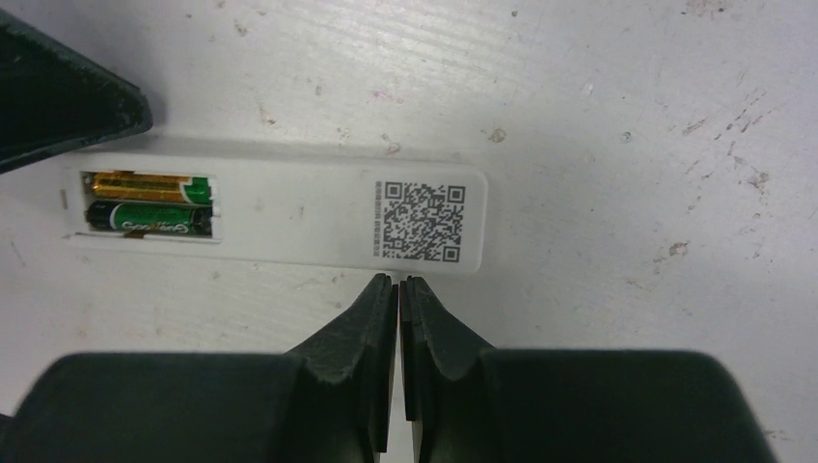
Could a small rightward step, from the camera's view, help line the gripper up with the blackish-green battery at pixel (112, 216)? no
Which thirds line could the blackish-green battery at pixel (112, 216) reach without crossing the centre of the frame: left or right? left
